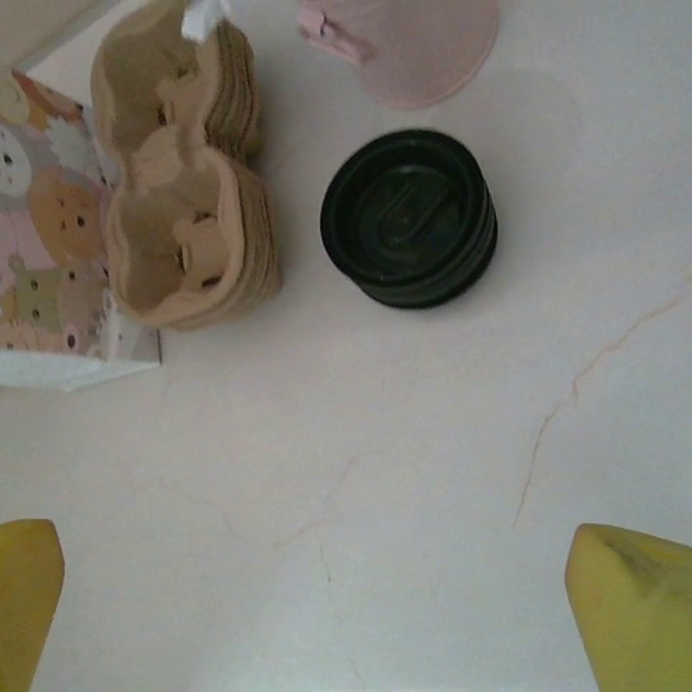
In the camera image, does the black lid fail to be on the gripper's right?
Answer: no
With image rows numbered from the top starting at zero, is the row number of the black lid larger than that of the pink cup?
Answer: yes
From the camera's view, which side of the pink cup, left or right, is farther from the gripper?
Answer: right
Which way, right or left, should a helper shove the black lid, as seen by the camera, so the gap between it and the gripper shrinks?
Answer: left
